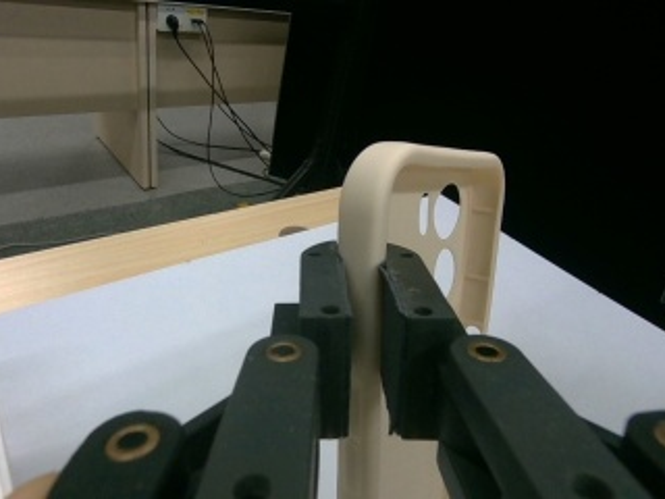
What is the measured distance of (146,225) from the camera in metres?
1.546

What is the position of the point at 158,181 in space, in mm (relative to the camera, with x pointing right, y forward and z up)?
(-698, 1791, 272)

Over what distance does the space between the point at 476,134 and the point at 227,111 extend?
135.3 cm

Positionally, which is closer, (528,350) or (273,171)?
(528,350)

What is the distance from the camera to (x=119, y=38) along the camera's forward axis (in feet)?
4.533

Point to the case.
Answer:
(420, 250)

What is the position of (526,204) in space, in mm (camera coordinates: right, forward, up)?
(455, 1069, 105)

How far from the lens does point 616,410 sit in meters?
0.390

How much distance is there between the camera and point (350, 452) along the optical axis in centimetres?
10.7

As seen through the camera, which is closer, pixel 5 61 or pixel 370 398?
pixel 370 398

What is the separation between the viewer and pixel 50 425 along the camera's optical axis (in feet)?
0.894

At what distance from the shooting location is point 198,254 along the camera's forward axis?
0.474 meters

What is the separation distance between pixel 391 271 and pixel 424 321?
0.065 feet

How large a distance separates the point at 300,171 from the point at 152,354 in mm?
1306

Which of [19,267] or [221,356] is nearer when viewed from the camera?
[221,356]

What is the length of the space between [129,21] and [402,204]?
1.541 m

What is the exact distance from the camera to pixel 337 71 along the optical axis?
1385 millimetres

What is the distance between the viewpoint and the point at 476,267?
198 millimetres
